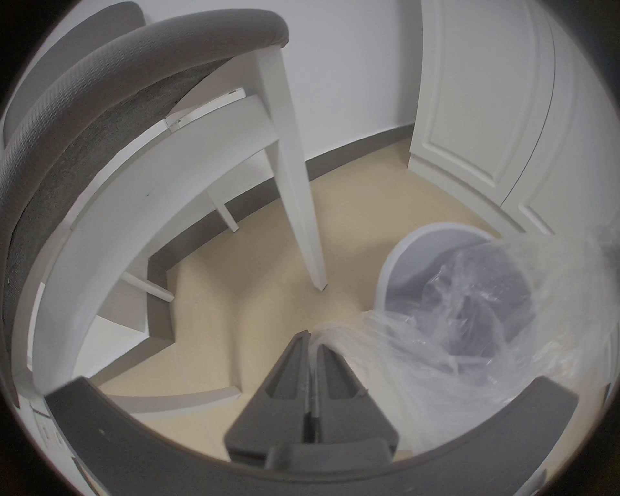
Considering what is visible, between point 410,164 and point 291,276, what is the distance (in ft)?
2.192

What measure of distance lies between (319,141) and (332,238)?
1.278 feet

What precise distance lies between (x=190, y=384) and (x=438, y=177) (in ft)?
3.444

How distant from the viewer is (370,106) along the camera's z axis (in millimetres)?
551

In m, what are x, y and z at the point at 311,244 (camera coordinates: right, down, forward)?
(0.002, -0.005, 0.245)

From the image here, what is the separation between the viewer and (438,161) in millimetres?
473

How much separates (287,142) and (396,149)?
90.3 centimetres

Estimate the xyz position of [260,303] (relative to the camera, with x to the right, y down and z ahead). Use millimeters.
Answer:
(-126, 139, 403)

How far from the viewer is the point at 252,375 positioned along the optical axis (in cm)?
30.7

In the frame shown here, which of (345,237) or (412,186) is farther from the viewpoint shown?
(412,186)

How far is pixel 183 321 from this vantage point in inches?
15.56

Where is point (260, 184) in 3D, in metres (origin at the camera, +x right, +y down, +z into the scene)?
(-0.173, -0.224, 0.548)

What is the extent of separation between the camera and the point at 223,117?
0.079 metres

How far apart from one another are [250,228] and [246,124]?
0.496m

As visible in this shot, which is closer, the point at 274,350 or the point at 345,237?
the point at 274,350

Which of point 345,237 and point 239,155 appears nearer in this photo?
point 239,155

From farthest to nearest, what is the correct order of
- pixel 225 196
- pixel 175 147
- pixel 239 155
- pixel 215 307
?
pixel 225 196 → pixel 215 307 → pixel 239 155 → pixel 175 147

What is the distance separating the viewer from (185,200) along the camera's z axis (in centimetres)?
8.4

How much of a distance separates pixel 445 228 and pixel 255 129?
22.8 centimetres

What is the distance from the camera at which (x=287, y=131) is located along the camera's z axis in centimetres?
11.8

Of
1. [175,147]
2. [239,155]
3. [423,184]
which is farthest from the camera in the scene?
[423,184]

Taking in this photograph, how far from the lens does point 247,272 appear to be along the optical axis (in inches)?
18.11

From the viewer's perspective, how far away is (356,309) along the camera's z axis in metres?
0.361
